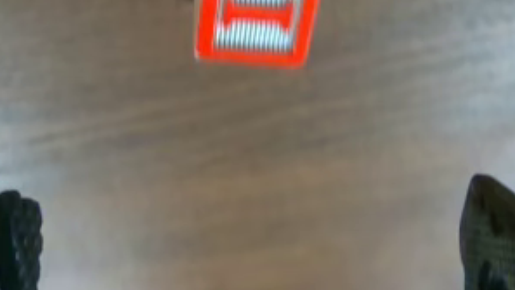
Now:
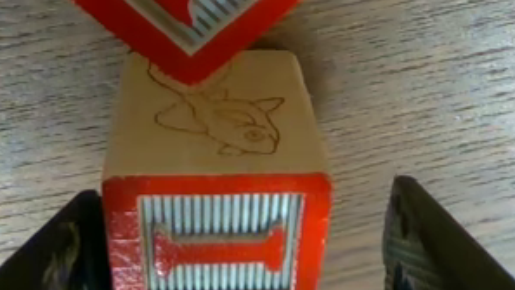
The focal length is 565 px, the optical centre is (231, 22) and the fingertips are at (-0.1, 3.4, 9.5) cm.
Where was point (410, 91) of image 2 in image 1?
out of view
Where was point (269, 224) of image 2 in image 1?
[286, 1]
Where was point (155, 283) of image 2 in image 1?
[218, 36]
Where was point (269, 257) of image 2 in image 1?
[283, 24]
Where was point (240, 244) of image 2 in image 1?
[269, 13]
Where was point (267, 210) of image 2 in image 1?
out of view
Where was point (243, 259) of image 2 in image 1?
[269, 23]
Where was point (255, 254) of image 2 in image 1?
[276, 20]
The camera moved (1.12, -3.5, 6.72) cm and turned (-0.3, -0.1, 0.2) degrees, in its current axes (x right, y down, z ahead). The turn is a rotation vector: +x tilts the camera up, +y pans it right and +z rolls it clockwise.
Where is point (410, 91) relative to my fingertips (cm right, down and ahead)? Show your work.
Same point in image 1: out of view, so can't triangulate
Depth ≈ 10.5 cm
Right of the camera = (x - centre x) · depth / focal length = (410 - 231) · 10.5 / 565 = 3.3 cm
Down from the camera = (y - centre y) · depth / focal length = (91 - 22) · 10.5 / 565 = 1.3 cm
From the fingertips = (right, down, depth) - fingertips = (3.3, 1.3, 10.5) - (-0.1, 3.4, 9.5) = (3.4, -2.1, 1.0) cm
Would closing now pinch that exact spot? no
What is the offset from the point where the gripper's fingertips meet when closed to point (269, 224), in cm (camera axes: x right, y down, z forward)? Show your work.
Same point in image 1: (286, 1)
Lens distortion: small
Corrected for the turn = (286, 1) rotated by (0.3, 0.1, -0.2) degrees = (287, -2)
Shift in y = -2 - 224 = -226 px
Pixels from centre = -2 - 22 = -24 px
Depth = (focal length · move down - pixels from centre · move ahead) / shift = (565 · (-3.5) - (-24) · 6.72) / (-226) = (-1977.5 - (-161.28)) / (-226) = -1816.22 / (-226) = 8.0 cm
Right of the camera = (x - centre x) · depth / focal length = (269 - 231) · 8.0 / 565 = 0.5 cm
Down from the camera = (y - centre y) · depth / focal length = (224 - 22) · 8.0 / 565 = 2.9 cm
From the fingertips = (right, down, depth) - fingertips = (0.5, 2.9, 8.0) - (-0.1, 3.4, 9.5) = (0.6, -0.5, -1.5) cm
Would closing now pinch that exact spot? maybe
